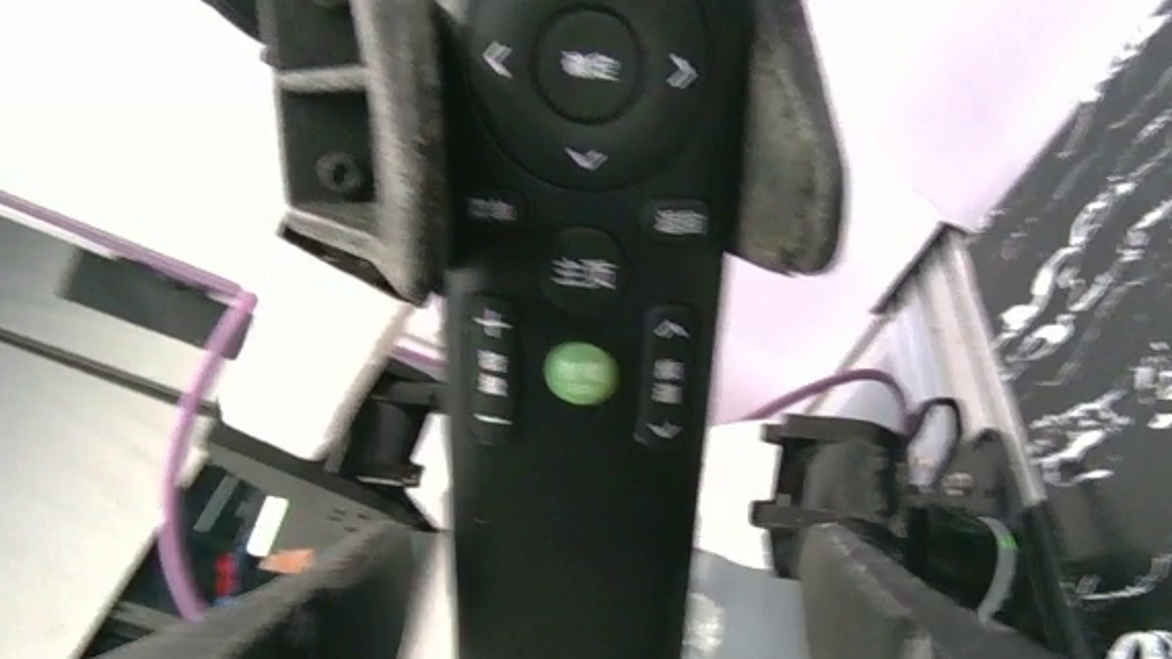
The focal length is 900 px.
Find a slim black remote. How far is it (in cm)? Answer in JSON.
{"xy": [596, 19], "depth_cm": 10.7}
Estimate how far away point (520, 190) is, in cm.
11.5
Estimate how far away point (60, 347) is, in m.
3.01
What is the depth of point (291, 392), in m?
0.41
